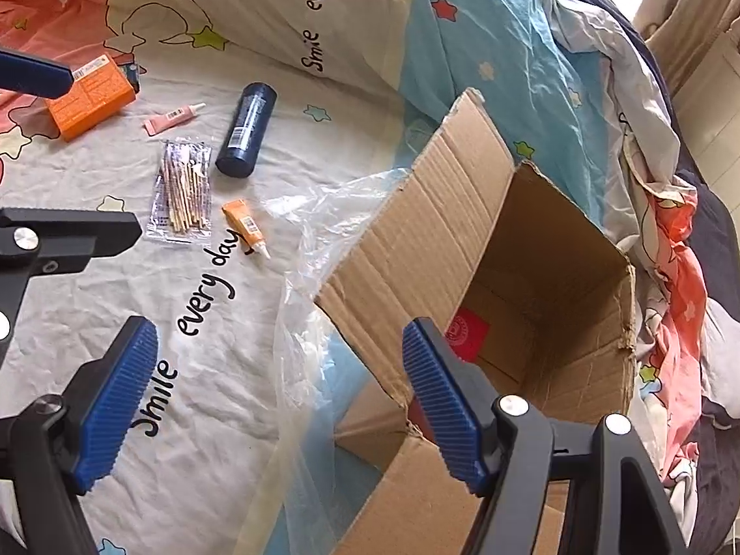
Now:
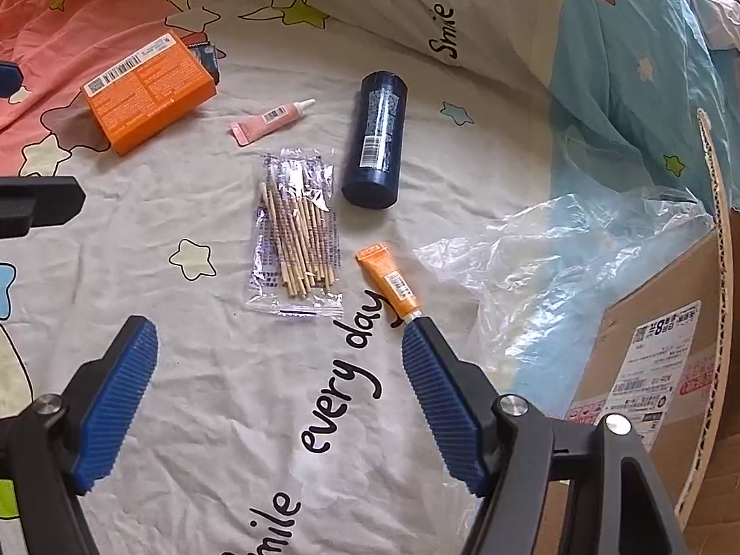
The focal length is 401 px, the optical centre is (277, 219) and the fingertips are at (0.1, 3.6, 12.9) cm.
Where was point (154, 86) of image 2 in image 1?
[92, 93]
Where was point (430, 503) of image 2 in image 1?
[274, 381]
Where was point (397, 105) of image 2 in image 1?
[263, 106]
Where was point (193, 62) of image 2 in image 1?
[120, 76]
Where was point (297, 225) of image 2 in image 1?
[182, 186]
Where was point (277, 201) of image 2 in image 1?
[170, 171]
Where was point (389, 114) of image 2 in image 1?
[256, 113]
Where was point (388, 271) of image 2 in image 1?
[243, 216]
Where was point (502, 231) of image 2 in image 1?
[335, 192]
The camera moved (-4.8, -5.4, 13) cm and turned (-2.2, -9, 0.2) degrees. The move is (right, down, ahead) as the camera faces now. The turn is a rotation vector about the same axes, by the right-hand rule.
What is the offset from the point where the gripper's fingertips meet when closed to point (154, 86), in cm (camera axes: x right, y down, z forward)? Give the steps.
In image 1: (92, 93)
Lens distortion: too large to triangulate
Depth ≈ 31.1 cm
Right of the camera ≈ -10.3 cm
Down from the camera ≈ -11.1 cm
From the fingertips = (right, down, depth) - fingertips = (-10.3, -11.1, 31.1) - (0.1, 3.6, 12.9) = (-10.4, -14.7, 18.2) cm
Between the fingers? no
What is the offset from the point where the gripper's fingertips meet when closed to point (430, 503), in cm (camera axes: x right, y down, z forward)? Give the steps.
In image 1: (274, 381)
Lens distortion: too large to triangulate
Depth ≈ 19.2 cm
Right of the camera ≈ 9.7 cm
Down from the camera ≈ 17.8 cm
From the fingertips = (right, down, depth) - fingertips = (9.7, 17.8, 19.2) - (0.1, 3.6, 12.9) = (9.6, 14.2, 6.3) cm
Between the fingers? no
